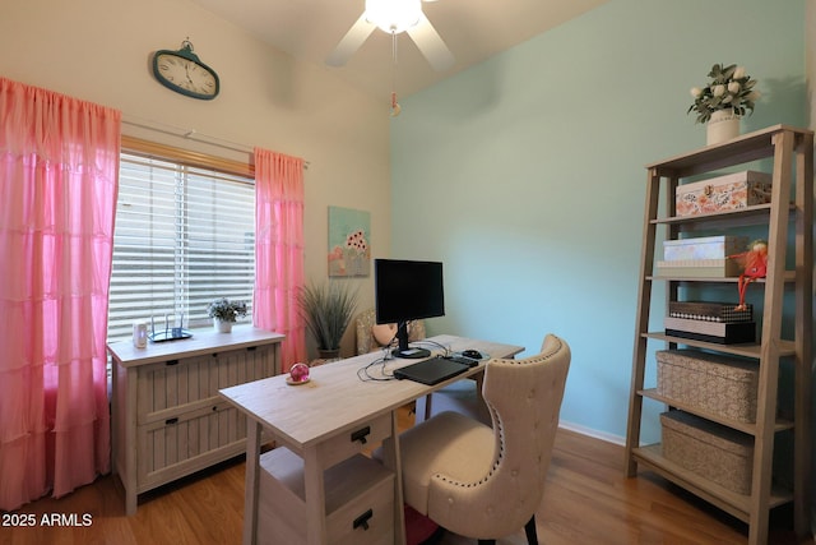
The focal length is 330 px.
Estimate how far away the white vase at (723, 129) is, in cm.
158.6
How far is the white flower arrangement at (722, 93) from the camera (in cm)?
158.1
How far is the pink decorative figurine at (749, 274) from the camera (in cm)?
144.4
